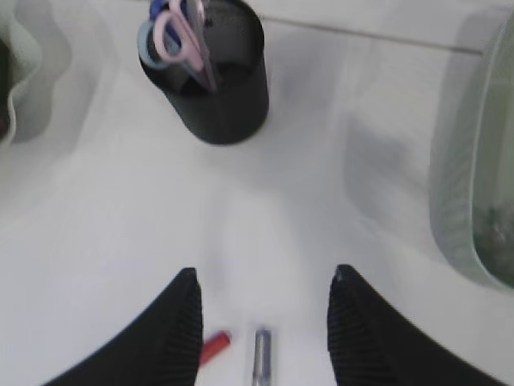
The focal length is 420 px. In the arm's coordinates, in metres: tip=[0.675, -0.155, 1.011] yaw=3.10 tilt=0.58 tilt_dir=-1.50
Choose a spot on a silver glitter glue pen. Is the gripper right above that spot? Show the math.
Silver glitter glue pen: pixel (263, 339)
Where the gripper would land: (276, 261)
Error right in the picture ≈ -0.011 m
Error up in the picture ≈ -0.057 m
Picture right, in the arm's axes = (cos(yaw), sin(yaw)) = (cos(3.10), sin(3.10)) = (-0.999, 0.042)
Picture up, in the arm's axes = (-sin(yaw), cos(yaw)) = (-0.042, -0.999)
Move = error right * picture right + error up * picture up = -0.011 * (-0.999, 0.042) + (-0.057) * (-0.042, -0.999) = (0.013, 0.056) m
Goal = tip + move = (0.675, -0.155) + (0.013, 0.056) = (0.688, -0.099) m
Length of the move = sqrt(0.013^2 + 0.056^2) = 0.057 m
Lined up (within 0.02 m)? 0.057 >= 0.02, so no
